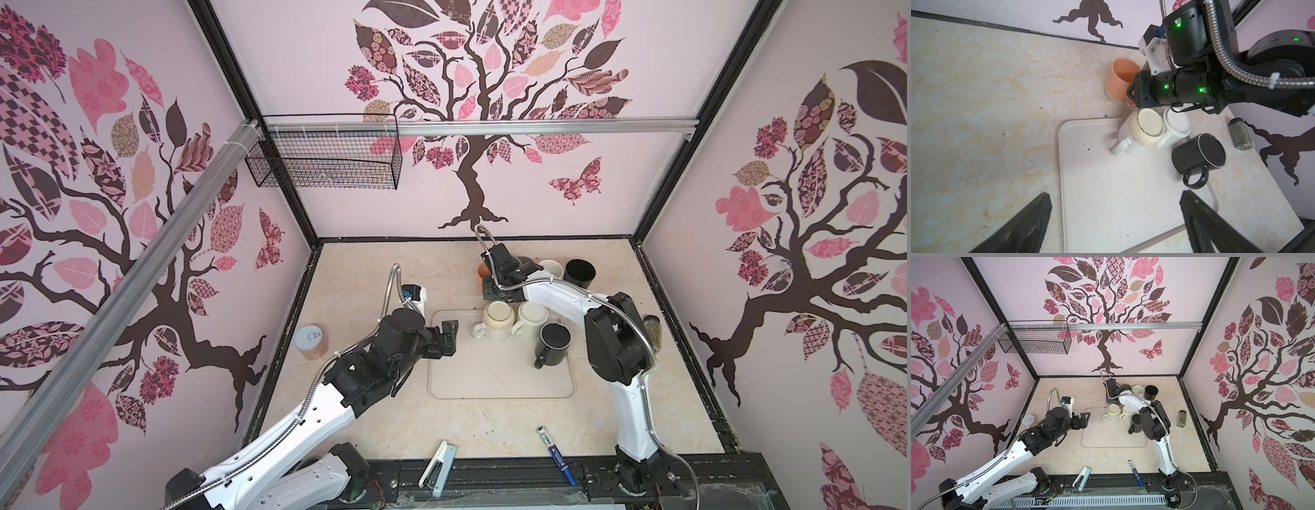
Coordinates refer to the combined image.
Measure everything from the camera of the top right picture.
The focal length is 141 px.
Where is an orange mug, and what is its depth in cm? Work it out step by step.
Pixel: (1121, 80)
Edge pixels: (1111, 100), (1129, 59)
Span in the image = √((1129 − 1111)² + (100 − 59)²) = 45 px
True span ≈ 12.0 cm
Depth = focal length × true span / span in the image = 141 × 12.0 / 45 = 37.6 cm
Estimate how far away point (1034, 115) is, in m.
0.33
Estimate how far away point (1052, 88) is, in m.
0.38
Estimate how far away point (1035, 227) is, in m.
0.08
